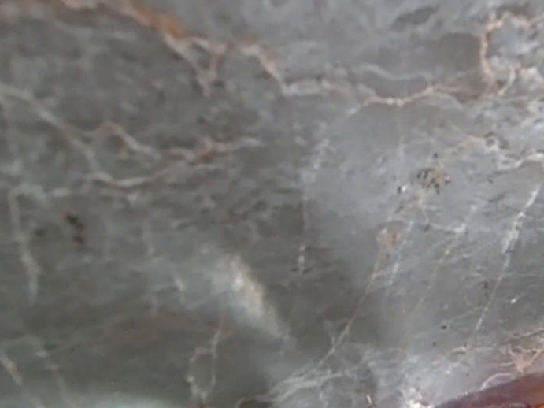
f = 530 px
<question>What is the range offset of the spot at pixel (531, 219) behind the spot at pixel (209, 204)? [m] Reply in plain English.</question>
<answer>That's about 0.021 metres.</answer>
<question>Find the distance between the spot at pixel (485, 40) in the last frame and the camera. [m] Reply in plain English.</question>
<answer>0.065 metres.</answer>
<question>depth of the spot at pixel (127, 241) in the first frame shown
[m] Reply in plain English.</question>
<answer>Approximately 0.063 metres.</answer>
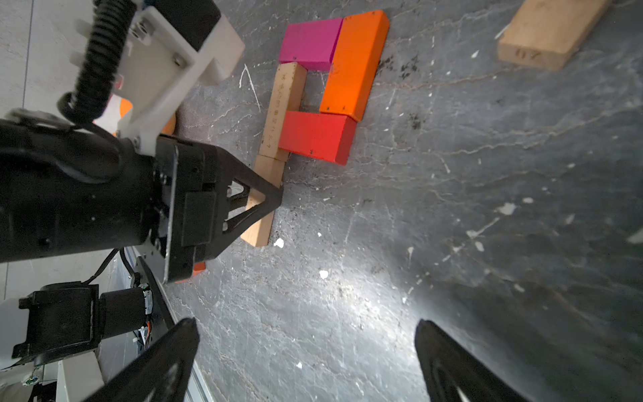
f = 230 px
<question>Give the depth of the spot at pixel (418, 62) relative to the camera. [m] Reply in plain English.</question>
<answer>Depth: 0.135 metres.</answer>
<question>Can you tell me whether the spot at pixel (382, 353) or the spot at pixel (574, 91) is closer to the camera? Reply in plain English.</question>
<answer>It's the spot at pixel (574, 91).</answer>
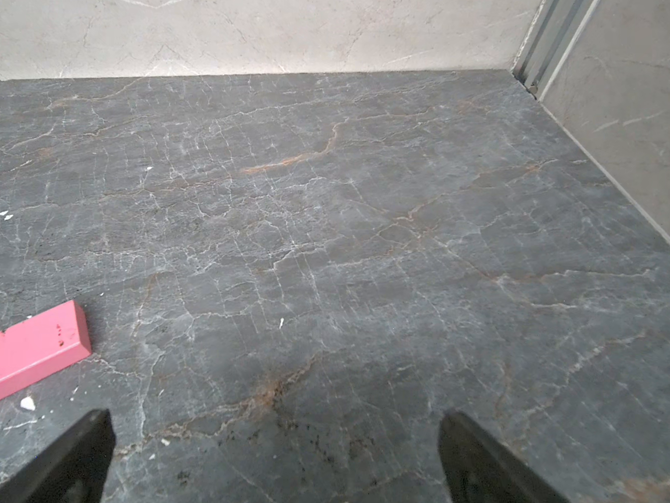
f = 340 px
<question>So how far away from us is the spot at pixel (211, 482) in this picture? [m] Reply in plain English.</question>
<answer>Maybe 0.145 metres.</answer>
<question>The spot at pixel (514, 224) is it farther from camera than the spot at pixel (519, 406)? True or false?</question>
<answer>True</answer>
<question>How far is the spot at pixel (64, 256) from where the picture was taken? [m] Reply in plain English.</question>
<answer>That's 0.200 metres.</answer>
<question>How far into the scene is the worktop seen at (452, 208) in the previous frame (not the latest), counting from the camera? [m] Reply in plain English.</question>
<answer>0.119 metres.</answer>
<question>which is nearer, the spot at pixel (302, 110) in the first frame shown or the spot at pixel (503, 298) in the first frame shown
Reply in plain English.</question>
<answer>Should be the spot at pixel (302, 110) in the first frame shown.</answer>
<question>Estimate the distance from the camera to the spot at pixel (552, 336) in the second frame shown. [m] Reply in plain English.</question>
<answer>About 0.093 metres.</answer>
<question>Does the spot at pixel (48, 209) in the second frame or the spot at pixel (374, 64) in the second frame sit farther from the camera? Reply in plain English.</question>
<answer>I think the spot at pixel (374, 64) in the second frame.</answer>
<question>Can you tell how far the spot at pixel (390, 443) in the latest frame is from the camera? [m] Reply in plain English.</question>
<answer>The depth is 0.165 metres.</answer>
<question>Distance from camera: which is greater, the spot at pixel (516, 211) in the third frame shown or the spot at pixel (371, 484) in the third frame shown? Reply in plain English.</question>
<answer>Probably the spot at pixel (516, 211) in the third frame shown.</answer>
